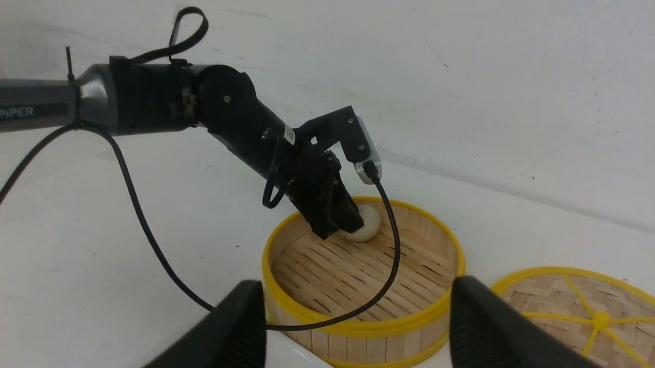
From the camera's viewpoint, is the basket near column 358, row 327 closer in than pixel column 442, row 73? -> yes
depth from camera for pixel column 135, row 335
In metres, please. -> ~0.511 m
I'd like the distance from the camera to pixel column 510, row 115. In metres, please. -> ~0.705 m
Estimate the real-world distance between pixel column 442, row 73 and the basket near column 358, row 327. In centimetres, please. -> ~46.3 cm
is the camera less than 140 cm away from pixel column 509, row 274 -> yes
